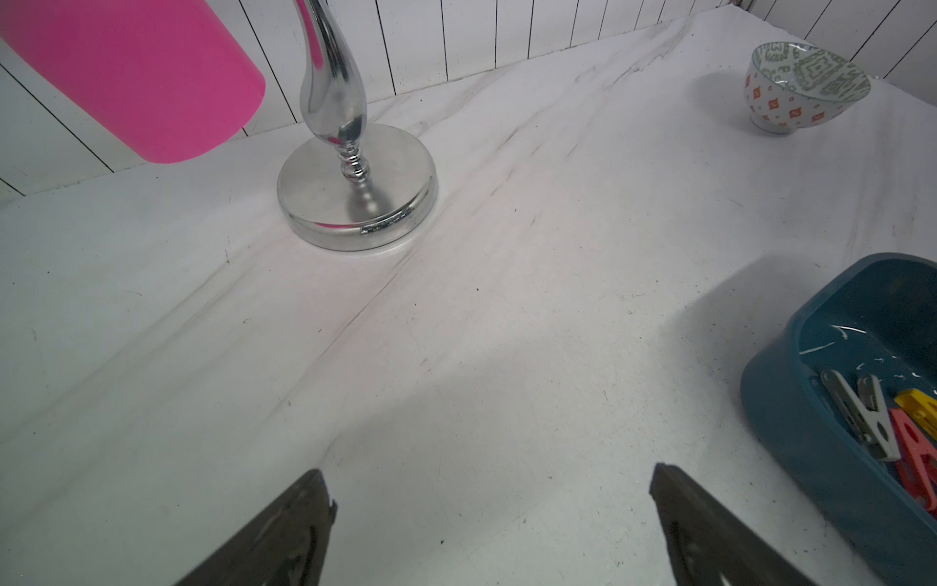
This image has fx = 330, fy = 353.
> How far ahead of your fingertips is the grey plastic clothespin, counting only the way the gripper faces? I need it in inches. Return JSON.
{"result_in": 4.1}
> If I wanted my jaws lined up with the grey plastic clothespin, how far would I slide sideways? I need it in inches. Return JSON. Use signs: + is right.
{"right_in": 10.3}
